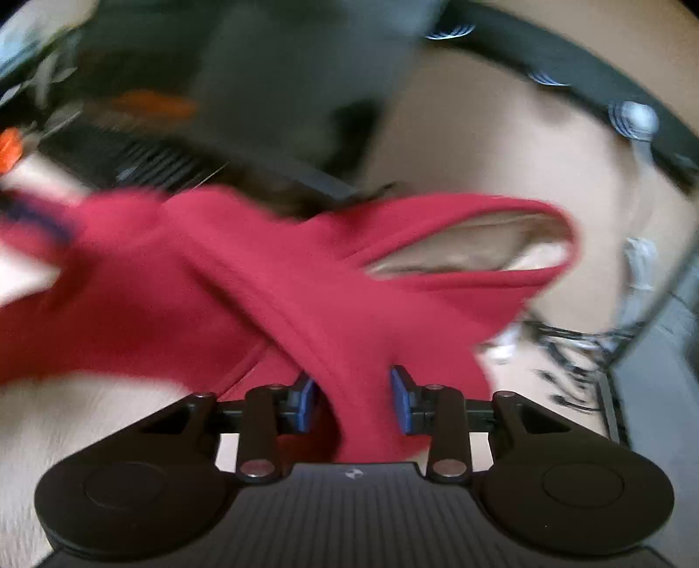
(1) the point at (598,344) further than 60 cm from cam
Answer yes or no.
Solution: No
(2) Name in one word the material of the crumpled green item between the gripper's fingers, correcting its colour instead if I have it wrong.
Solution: Red
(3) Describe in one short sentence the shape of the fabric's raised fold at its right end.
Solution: It forms a rounded, elongated loop with an opening in the middle.
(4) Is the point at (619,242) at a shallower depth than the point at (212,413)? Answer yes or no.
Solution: No
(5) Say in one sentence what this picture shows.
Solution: A black gripper with two fingers is at a crumpled red fabric item on a pale surface, with a dark keyboard, a screen and some cables blurred in the background.
